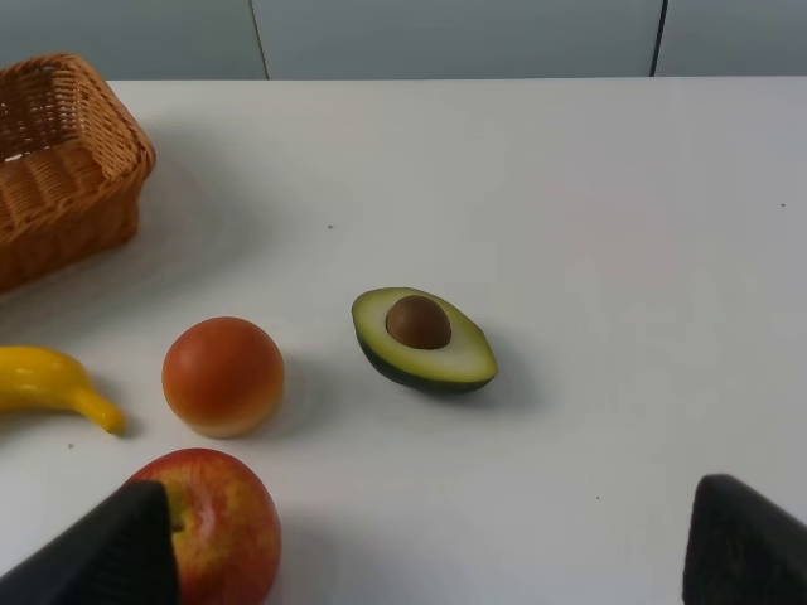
Q: How big is the sideways gap from the hand to the apple, and which way?
A: 2.9 inches left
Q: How far is the avocado laterally from where the fingertips are?
A: 0.6 inches right
Q: In the camera's picture, would you move the gripper up or down to point at the apple?
A: down
Q: Tell me how much farther the gripper must advance to line up with the apple.
A: 6.5 inches
